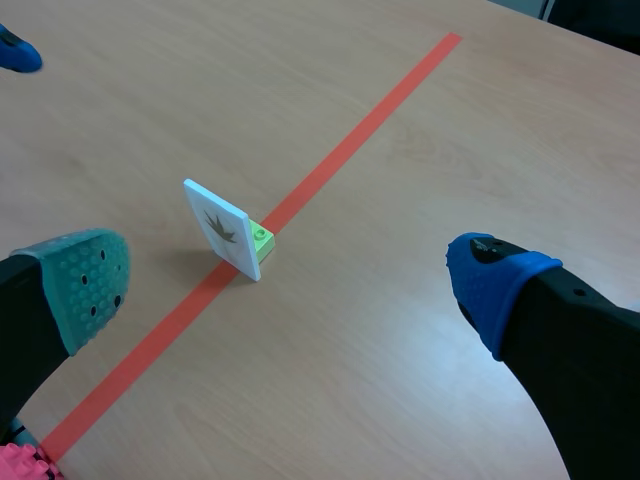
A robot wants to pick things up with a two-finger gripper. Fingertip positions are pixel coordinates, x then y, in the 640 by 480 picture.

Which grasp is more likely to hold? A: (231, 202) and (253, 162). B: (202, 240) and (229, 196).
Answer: B

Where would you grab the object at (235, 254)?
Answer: [[180, 202], [266, 247]]

